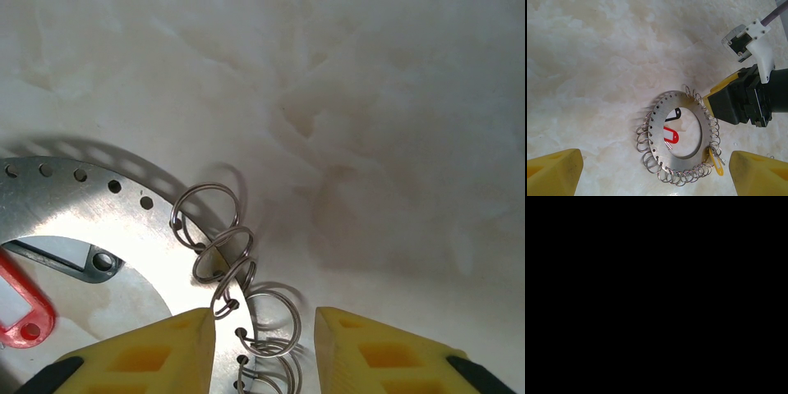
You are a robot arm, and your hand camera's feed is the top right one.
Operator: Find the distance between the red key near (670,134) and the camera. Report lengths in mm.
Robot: approximately 265 mm
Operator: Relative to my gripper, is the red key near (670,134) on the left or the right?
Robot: right
